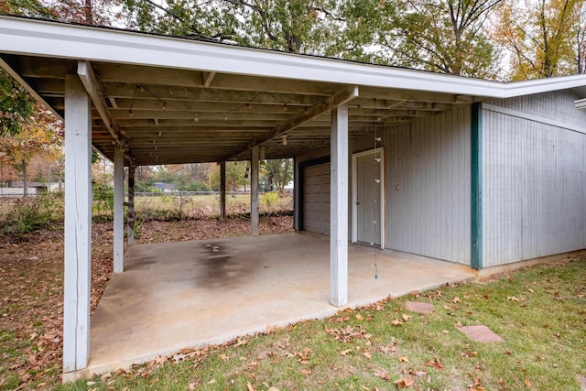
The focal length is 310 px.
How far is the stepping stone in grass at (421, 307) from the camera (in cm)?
343.0
